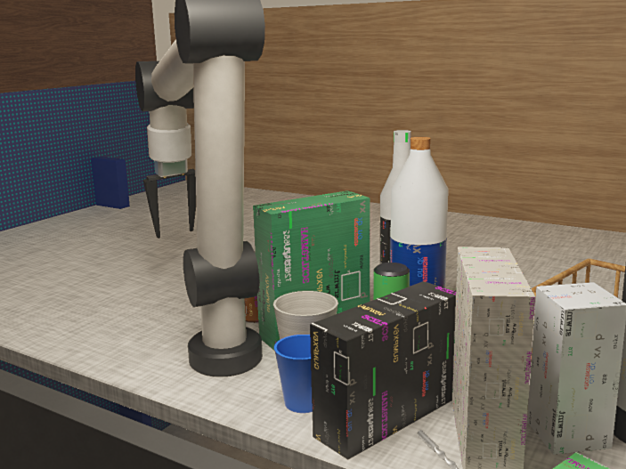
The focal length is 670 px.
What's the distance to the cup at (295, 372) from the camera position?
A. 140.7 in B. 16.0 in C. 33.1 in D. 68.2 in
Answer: C
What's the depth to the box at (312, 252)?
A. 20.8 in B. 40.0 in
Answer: B
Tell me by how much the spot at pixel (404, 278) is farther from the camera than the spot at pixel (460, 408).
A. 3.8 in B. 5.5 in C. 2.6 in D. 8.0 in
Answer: D
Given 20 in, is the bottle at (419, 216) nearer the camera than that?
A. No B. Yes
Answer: A
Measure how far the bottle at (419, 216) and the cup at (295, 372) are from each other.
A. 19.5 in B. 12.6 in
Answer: B
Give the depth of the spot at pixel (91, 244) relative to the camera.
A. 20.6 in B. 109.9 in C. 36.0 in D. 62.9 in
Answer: D
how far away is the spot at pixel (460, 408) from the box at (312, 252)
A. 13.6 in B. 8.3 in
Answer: A
